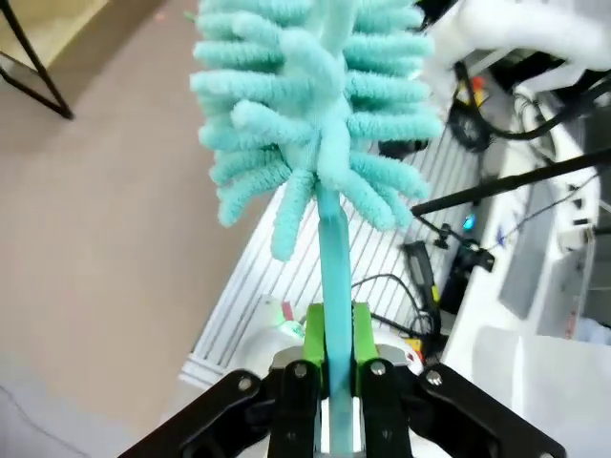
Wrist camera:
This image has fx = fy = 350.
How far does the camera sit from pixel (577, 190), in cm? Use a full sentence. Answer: The camera is separated from pixel (577, 190) by 97.4 centimeters.
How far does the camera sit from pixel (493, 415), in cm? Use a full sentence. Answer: The camera is separated from pixel (493, 415) by 8.1 centimeters.
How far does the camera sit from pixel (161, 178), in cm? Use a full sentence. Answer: The camera is separated from pixel (161, 178) by 52.0 centimeters.
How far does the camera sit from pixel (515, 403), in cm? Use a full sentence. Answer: The camera is separated from pixel (515, 403) by 49.2 centimeters.
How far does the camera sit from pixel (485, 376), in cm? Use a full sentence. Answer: The camera is separated from pixel (485, 376) by 57.2 centimeters.
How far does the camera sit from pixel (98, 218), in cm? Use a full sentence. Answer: The camera is separated from pixel (98, 218) by 48.0 centimeters.
